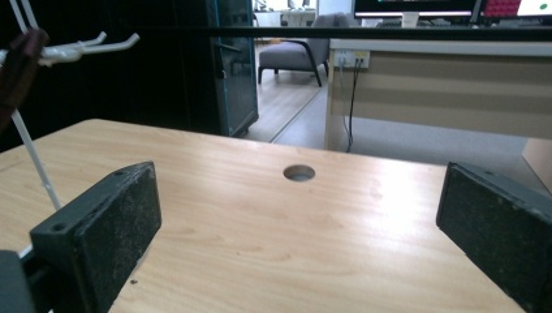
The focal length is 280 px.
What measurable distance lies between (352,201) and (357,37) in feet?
2.779

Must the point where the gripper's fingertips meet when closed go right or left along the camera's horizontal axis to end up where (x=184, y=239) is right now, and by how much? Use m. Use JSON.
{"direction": "left", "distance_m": 0.112}

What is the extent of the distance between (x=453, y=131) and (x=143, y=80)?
218.7cm

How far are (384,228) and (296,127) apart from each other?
6.637 feet

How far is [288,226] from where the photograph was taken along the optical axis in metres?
0.334

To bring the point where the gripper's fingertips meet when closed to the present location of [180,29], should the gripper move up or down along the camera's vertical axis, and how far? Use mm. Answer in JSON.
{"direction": "up", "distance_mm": 569}

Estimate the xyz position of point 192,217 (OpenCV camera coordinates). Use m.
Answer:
(-0.104, 0.076, 0.353)

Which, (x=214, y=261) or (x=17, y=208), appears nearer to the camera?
(x=214, y=261)

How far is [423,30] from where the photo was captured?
94.7cm

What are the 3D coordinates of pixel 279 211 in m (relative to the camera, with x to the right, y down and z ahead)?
(0.005, 0.070, 0.357)

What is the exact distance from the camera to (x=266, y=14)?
432.6 cm

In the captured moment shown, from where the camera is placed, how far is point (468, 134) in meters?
2.075

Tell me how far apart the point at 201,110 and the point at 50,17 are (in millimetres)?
764

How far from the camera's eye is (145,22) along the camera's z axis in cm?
136.3

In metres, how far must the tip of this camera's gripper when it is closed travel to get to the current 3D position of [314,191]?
0.288

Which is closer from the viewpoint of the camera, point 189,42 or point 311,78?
point 189,42

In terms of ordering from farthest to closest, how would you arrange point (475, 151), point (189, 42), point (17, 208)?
point (475, 151) > point (189, 42) > point (17, 208)

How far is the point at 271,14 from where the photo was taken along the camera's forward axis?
4.313 metres

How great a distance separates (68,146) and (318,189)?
1.612ft

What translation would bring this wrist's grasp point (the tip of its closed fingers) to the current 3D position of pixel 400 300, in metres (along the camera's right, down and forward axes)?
(0.101, 0.120, 0.135)

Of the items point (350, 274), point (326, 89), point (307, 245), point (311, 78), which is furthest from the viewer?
point (311, 78)

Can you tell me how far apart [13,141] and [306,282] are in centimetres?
141.1

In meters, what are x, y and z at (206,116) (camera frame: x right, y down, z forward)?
(-0.409, -0.233, 1.675)

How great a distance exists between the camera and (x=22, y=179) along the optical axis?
1.461ft

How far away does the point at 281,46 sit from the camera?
321.9cm

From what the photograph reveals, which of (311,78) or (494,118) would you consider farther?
(311,78)

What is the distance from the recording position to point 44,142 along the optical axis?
0.570 m
